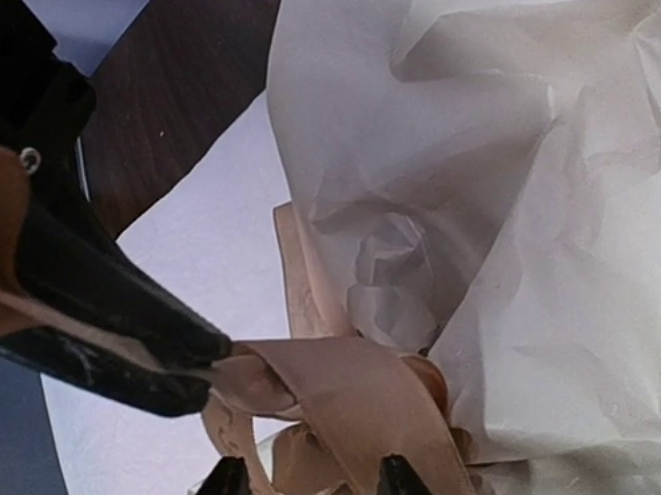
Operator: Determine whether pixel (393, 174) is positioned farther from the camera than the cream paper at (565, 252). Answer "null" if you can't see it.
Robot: Yes.
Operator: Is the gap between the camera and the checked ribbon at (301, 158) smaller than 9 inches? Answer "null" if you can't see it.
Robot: null
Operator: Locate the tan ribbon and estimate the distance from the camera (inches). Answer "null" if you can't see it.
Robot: (338, 404), 4 inches
